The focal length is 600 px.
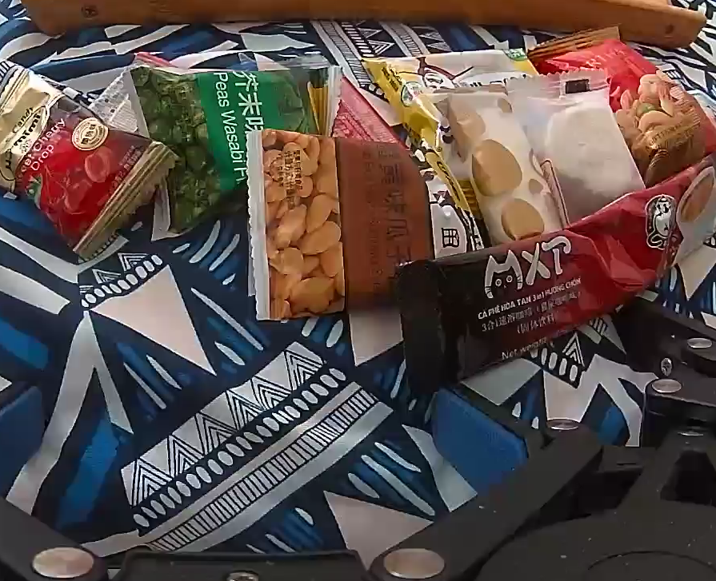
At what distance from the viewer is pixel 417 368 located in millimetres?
156

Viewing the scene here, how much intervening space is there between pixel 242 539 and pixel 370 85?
0.174m

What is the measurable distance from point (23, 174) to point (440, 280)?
124 millimetres

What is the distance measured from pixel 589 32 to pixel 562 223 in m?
0.118

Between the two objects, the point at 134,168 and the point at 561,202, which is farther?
the point at 561,202

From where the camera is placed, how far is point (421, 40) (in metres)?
0.261

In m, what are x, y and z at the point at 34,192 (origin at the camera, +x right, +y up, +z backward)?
(-0.094, 0.028, -0.155)

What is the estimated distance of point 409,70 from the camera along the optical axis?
0.218 metres

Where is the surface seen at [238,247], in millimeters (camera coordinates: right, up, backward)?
(-35, 13, -170)

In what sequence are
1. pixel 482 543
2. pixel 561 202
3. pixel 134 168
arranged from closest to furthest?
pixel 482 543 < pixel 134 168 < pixel 561 202

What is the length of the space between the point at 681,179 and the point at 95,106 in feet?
0.644

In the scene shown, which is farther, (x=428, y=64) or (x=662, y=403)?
(x=428, y=64)

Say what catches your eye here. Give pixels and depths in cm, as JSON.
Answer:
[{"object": "peanut pack", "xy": [302, 221], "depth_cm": 16.0}, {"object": "red cherry candy pack", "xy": [86, 173], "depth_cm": 15.6}]

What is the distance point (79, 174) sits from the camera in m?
0.156

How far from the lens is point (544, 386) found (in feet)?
0.542

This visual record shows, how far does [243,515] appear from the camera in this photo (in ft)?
0.440

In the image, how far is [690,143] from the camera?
202 millimetres

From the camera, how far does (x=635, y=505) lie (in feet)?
0.239
